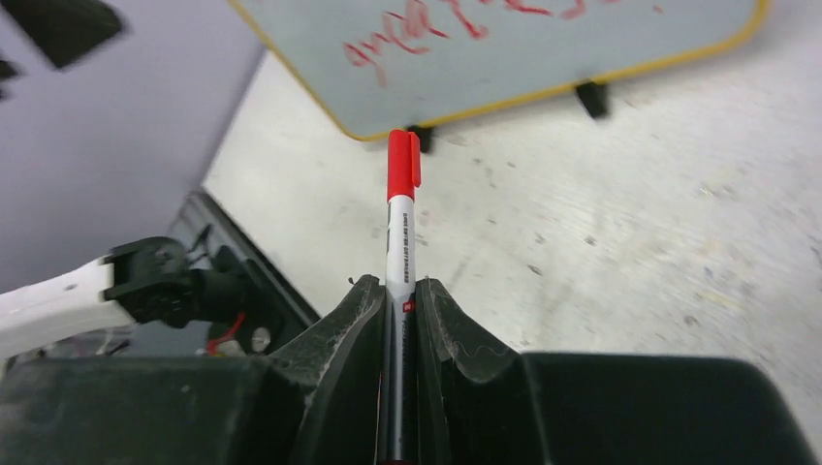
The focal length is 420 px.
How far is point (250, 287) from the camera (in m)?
0.532
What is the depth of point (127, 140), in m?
0.643
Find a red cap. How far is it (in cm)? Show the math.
Location: (403, 140)
Edges: (388, 165), (420, 165)
Apparent span = 420 − 388 = 32 px
Physical span ≈ 1.4 cm
Depth = focal length × physical span / apparent span = 420 × 1.4 / 32 = 18.4 cm
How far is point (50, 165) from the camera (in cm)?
59.5
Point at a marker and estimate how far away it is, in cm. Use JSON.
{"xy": [397, 389], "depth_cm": 10.4}
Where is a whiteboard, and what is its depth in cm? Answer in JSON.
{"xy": [400, 63], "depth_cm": 35.1}
